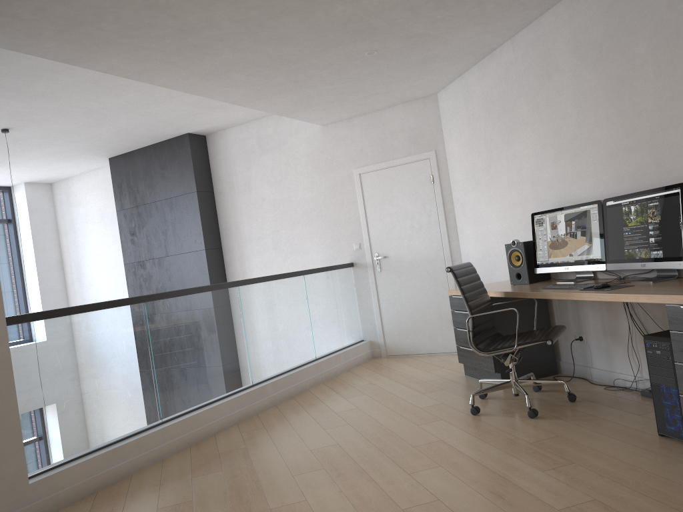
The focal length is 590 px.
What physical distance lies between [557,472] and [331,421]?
1854 mm

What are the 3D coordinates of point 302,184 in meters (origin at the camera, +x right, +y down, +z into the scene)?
(-0.46, -0.85, 6.98)

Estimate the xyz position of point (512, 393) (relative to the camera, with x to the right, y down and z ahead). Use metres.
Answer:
(1.25, 1.00, 4.31)

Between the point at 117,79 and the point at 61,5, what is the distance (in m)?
2.11

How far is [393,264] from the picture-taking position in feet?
21.2

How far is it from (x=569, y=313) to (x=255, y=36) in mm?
3042

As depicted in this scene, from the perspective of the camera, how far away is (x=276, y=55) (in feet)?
14.3

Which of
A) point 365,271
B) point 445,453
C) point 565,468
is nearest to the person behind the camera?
point 565,468

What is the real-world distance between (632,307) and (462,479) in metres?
1.80

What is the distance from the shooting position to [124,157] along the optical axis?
798 centimetres

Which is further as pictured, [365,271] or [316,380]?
[365,271]

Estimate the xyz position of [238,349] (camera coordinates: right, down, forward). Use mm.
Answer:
(-850, 768, 4879)

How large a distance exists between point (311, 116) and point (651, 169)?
3.62 metres

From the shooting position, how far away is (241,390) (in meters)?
4.83

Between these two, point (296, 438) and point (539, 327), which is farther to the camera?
point (539, 327)

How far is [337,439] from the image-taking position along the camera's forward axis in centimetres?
381

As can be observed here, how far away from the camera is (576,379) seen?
4441 mm

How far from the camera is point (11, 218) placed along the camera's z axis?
9.02 meters

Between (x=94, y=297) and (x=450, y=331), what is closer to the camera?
(x=450, y=331)

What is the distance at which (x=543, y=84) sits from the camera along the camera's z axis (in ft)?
14.5

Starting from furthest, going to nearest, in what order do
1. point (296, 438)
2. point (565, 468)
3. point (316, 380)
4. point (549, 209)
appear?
1. point (316, 380)
2. point (549, 209)
3. point (296, 438)
4. point (565, 468)

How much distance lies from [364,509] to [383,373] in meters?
3.03

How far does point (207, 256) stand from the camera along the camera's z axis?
7.40 meters
